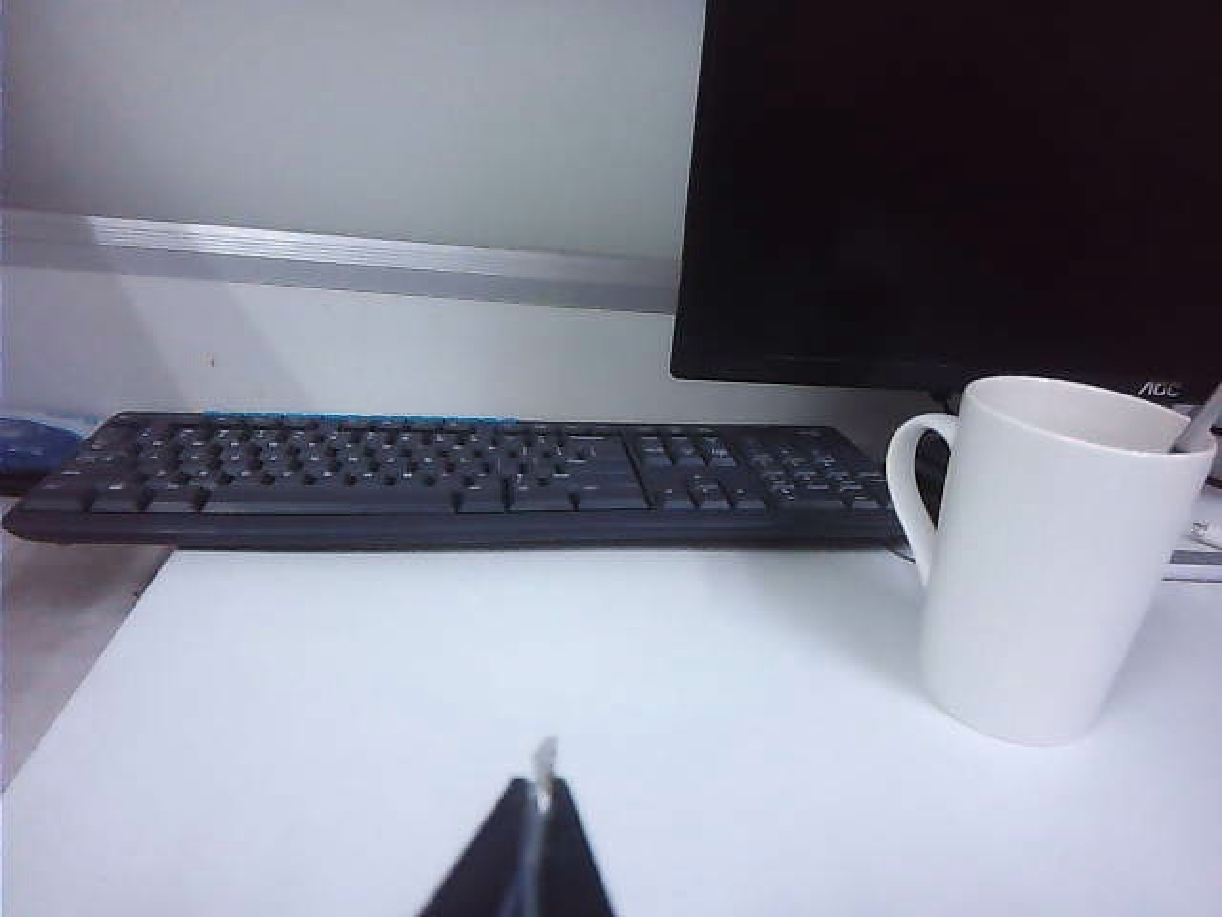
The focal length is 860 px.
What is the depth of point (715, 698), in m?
0.337
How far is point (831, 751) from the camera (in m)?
0.315
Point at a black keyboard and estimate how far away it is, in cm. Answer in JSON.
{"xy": [461, 476], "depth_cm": 44.5}
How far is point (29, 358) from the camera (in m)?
0.594
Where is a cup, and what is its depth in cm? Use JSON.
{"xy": [1041, 566], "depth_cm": 30.2}
